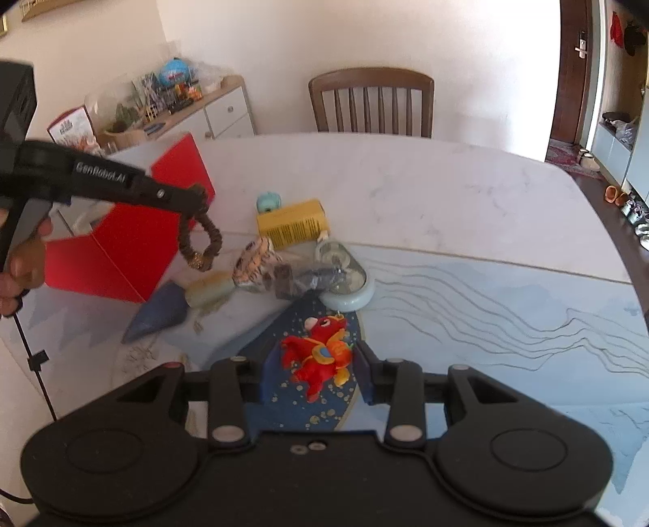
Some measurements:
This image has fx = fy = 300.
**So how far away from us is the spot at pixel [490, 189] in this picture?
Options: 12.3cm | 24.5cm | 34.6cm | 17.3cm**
34.6cm

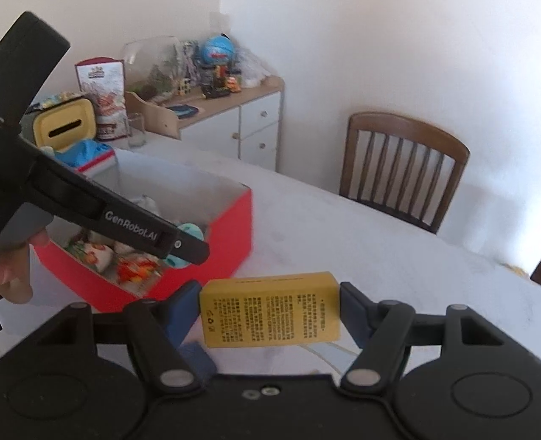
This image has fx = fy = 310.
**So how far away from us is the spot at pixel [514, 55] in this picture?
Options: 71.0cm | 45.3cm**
71.0cm

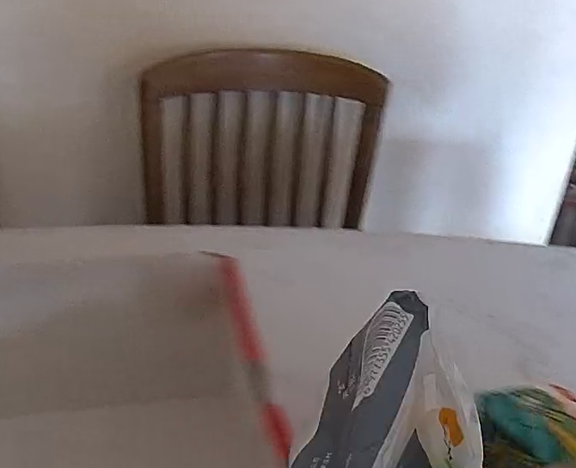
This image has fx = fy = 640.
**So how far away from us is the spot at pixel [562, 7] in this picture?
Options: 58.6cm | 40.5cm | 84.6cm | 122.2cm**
122.2cm

